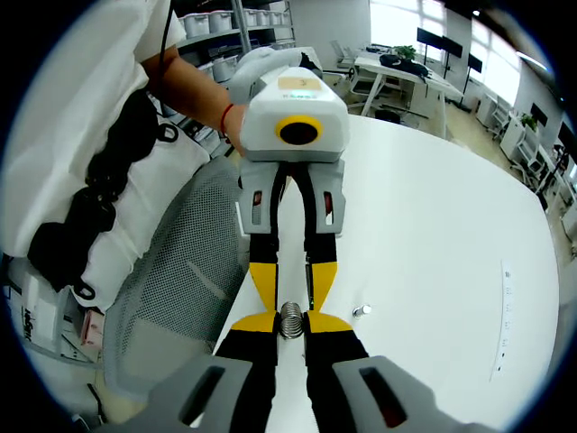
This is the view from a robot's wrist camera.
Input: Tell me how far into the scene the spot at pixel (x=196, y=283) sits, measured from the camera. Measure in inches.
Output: 11.4 inches
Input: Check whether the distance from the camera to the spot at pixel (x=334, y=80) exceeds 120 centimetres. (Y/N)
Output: Y
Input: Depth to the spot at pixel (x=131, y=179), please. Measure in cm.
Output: 14.5 centimetres
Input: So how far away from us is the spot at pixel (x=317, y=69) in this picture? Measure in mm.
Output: 1555 millimetres
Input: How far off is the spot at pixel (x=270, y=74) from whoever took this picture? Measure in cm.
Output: 9.7 centimetres
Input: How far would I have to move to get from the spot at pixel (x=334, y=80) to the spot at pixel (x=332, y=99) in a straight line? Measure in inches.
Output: 118.6 inches
